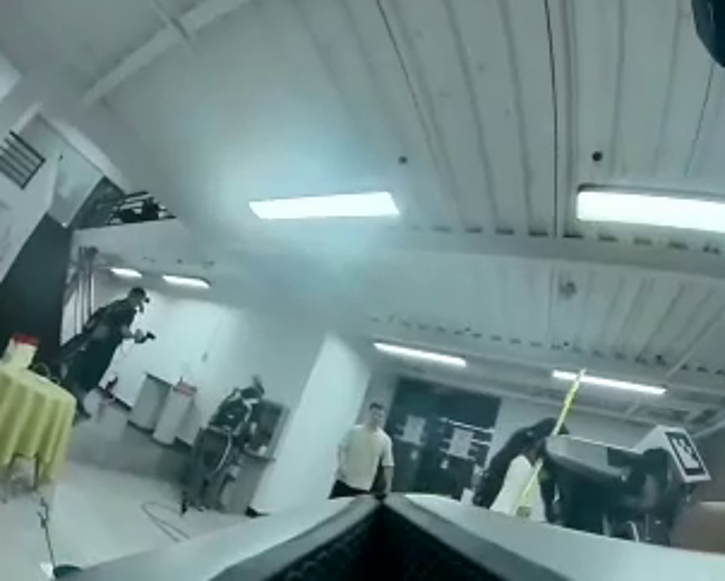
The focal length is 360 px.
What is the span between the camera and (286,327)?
4553mm

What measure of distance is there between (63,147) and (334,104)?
30.773 feet

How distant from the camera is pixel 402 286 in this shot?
3870 millimetres

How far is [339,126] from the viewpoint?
2.242 metres

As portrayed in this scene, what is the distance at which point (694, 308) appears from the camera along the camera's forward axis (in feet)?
7.635

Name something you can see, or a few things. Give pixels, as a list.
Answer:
- yellow-draped round table (18, 411)

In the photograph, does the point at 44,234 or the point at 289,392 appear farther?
the point at 44,234

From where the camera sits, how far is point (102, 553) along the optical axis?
1.482m

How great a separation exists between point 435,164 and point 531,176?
0.593 m

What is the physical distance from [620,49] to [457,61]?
2.453ft

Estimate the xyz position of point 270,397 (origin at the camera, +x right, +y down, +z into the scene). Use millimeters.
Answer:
(-1117, 1273, 4156)

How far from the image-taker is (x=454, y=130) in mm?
1977

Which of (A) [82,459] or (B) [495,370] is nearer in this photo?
(A) [82,459]

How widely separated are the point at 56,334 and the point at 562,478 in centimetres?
706.5

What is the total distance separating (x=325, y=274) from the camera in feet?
13.957

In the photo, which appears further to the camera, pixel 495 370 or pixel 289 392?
pixel 495 370

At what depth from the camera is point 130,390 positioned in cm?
509.5

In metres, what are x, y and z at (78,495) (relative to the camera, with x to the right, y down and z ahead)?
(-2.114, 1.456, 2.019)
